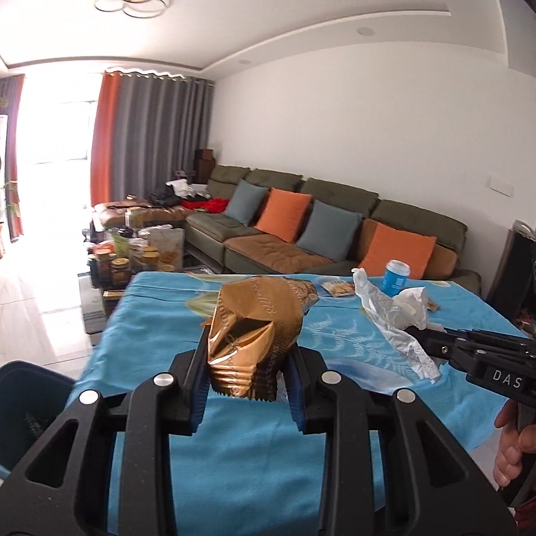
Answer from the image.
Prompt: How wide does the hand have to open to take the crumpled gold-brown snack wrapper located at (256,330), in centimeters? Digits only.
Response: 3

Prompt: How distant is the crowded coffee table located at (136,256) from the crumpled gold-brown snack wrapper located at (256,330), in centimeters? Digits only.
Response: 108

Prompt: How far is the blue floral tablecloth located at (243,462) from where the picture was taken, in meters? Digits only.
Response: 0.17

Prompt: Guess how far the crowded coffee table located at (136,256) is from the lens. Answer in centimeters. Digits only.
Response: 105

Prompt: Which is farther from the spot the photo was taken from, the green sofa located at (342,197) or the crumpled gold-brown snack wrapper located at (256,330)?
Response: green sofa

